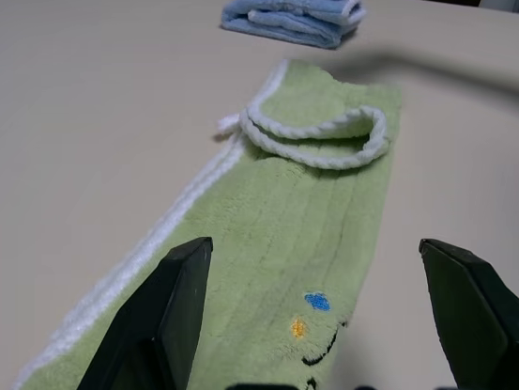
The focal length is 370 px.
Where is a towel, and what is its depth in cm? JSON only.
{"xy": [310, 14], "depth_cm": 44.5}
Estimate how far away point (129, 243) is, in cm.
21.4
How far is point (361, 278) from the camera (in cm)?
19.3
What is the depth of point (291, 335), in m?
0.153
